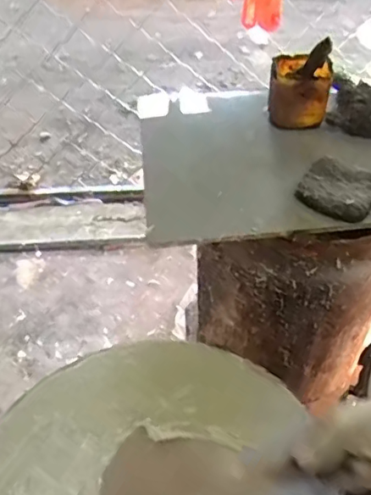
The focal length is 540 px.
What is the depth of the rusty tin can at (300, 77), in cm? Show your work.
Endpoints: (322, 39), (313, 128)
Real size ≈ 13.8 cm
Size in pixels = √((322 − 313)² + (128 − 39)²) = 89 px
Depth = focal length × real size / size in pixels = 540 × 13.8 / 89 = 83.7 cm
